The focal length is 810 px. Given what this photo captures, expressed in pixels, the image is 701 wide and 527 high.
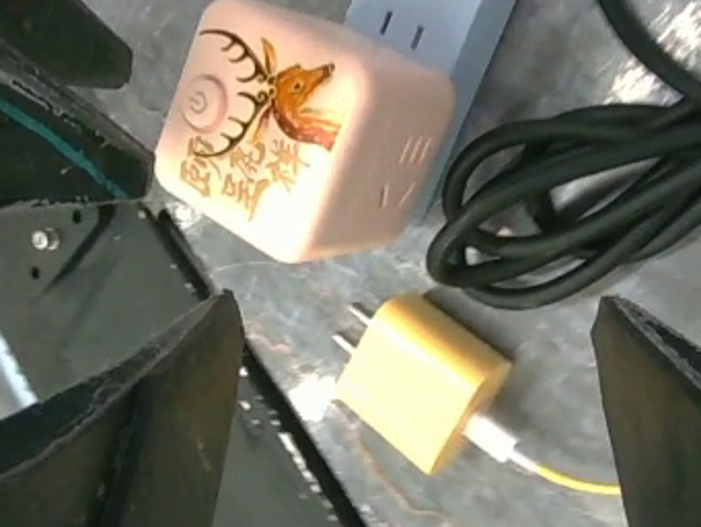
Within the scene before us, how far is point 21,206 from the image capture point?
0.628ft

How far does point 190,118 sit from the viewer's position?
21.6 centimetres

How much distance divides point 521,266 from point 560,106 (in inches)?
2.10

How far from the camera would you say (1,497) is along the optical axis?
0.07 meters

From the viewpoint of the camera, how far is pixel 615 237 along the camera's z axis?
229 millimetres

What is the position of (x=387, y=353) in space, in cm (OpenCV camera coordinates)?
(1.2, 2.8, 26.2)

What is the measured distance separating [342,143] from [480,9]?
71 mm

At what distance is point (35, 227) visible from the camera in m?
0.39

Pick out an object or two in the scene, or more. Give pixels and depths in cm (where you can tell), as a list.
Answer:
- yellow plug (420, 383): 25.6 cm
- coiled black cable (650, 145)

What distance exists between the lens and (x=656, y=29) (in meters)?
0.23

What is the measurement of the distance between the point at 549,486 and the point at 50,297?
25.0cm

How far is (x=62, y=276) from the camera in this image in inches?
15.23

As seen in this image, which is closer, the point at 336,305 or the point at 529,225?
the point at 529,225

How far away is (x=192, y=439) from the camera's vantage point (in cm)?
11.9

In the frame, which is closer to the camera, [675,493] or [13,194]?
[675,493]

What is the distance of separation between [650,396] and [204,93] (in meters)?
0.14

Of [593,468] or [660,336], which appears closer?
[660,336]

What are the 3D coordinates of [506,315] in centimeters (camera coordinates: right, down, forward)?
(5.2, 1.7, 26.6)
